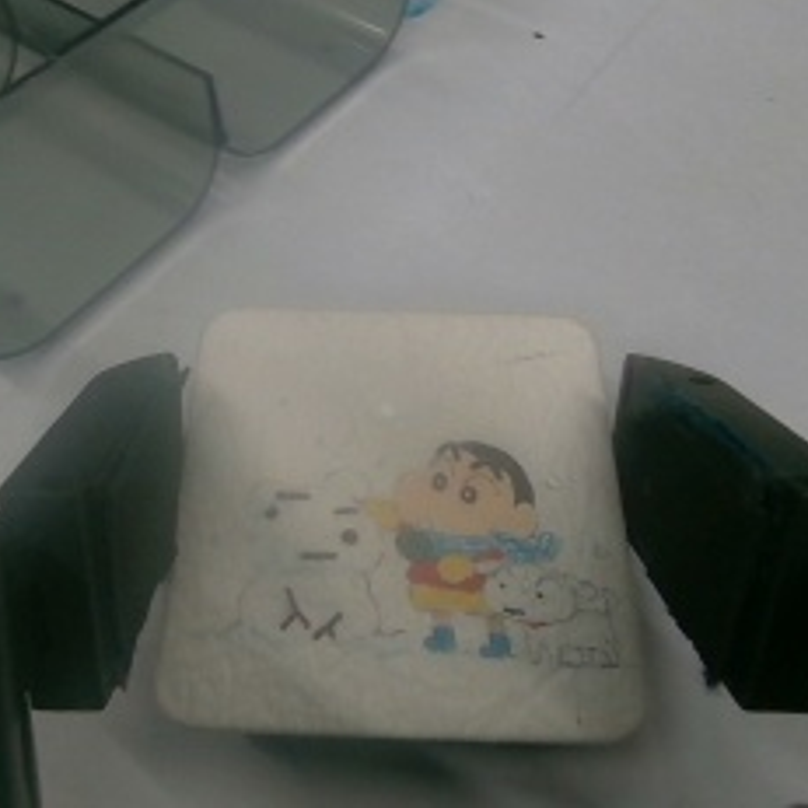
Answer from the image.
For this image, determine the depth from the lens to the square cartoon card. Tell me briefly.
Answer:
It's 83 mm away.
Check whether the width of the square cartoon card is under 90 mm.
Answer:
Yes.
